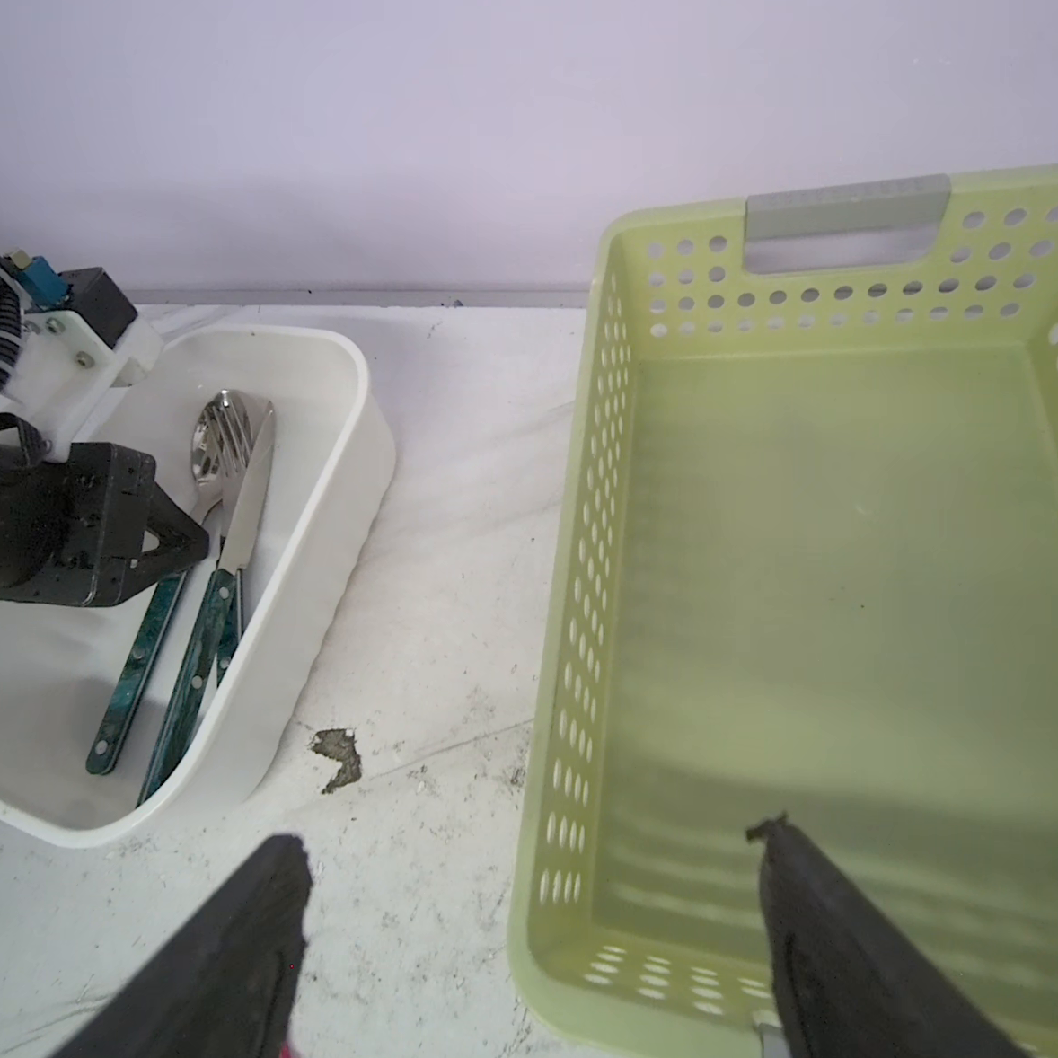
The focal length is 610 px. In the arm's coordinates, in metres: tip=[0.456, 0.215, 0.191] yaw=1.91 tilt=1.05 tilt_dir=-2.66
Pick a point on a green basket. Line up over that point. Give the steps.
Green basket: pixel (956, 607)
Going straight down, the gripper lands at: (625, 896)
Offset right in the image ~ 0.146 m
Offset up in the image ~ 0.093 m
Image right, in the arm's axes = (cos(yaw), sin(yaw)) = (cos(1.91), sin(1.91)) = (-0.333, 0.943)
Image up, in the arm's axes = (-sin(yaw), cos(yaw)) = (-0.943, -0.333)
Move = offset right * image right + offset up * image up = 0.146 * (-0.333, 0.943) + 0.093 * (-0.943, -0.333) = (-0.136, 0.107) m
New position = tip + move = (0.456, 0.215) + (-0.136, 0.107) = (0.320, 0.322) m
Distance to move = sqrt((-0.136)**2 + 0.107**2) = 0.173 m
Lined up to begin with (within 0.02 m)? 0.173 >= 0.02, so no
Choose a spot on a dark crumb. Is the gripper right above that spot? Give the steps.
Dark crumb: pixel (333, 742)
Going straight down, the gripper lands at: (625, 896)
Offset right in the image ~ -0.133 m
Offset up in the image ~ 0.062 m
Image right, in the arm's axes = (cos(yaw), sin(yaw)) = (cos(1.91), sin(1.91)) = (-0.333, 0.943)
Image up, in the arm's axes = (-sin(yaw), cos(yaw)) = (-0.943, -0.333)
Move = offset right * image right + offset up * image up = -0.133 * (-0.333, 0.943) + 0.062 * (-0.943, -0.333) = (-0.014, -0.146) m
New position = tip + move = (0.456, 0.215) + (-0.014, -0.146) = (0.442, 0.069) m
Distance to move = sqrt((-0.014)**2 + (-0.146)**2) = 0.147 m
Lined up (within 0.02 m)? 0.147 >= 0.02, so no
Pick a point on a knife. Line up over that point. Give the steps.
Knife: pixel (220, 626)
Going straight down, the gripper lands at: (625, 896)
Offset right in the image ~ -0.199 m
Offset up in the image ~ 0.118 m
Image right, in the arm's axes = (cos(yaw), sin(yaw)) = (cos(1.91), sin(1.91)) = (-0.333, 0.943)
Image up, in the arm's axes = (-sin(yaw), cos(yaw)) = (-0.943, -0.333)
Move = offset right * image right + offset up * image up = -0.199 * (-0.333, 0.943) + 0.118 * (-0.943, -0.333) = (-0.045, -0.227) m
New position = tip + move = (0.456, 0.215) + (-0.045, -0.227) = (0.411, -0.012) m
Distance to move = sqrt((-0.045)**2 + (-0.227)**2) = 0.231 m
Lined up to begin with (within 0.02 m)? 0.231 >= 0.02, so no
